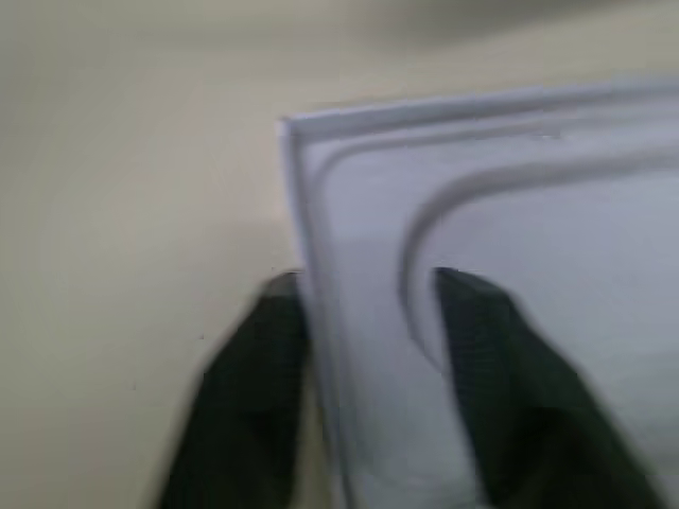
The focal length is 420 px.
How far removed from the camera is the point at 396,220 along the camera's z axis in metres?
0.108

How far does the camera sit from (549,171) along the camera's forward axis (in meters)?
0.116

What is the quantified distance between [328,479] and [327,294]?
39 mm

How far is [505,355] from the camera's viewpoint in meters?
0.067

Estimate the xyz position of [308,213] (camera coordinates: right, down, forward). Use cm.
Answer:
(-0.6, -1.0, 10.4)

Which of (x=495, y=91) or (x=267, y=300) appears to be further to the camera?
(x=495, y=91)

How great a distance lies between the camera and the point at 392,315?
10.0 centimetres

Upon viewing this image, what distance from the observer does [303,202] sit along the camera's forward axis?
0.105 metres

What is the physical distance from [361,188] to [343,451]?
0.206 feet

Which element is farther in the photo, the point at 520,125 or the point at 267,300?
the point at 520,125

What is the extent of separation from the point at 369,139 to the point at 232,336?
0.214 feet

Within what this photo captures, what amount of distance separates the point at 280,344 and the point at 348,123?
6.5 centimetres

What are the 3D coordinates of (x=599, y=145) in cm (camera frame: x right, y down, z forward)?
(7.6, -3.1, 11.8)

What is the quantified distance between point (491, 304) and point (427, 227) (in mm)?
37

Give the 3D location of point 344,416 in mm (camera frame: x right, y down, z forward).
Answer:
(2, 36, 92)

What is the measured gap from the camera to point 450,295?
0.278 feet

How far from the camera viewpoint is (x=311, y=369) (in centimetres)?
8.9

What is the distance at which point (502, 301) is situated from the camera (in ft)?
0.254

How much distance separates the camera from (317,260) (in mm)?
101

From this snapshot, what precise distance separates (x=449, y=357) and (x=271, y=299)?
37mm

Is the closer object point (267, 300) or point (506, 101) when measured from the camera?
point (267, 300)
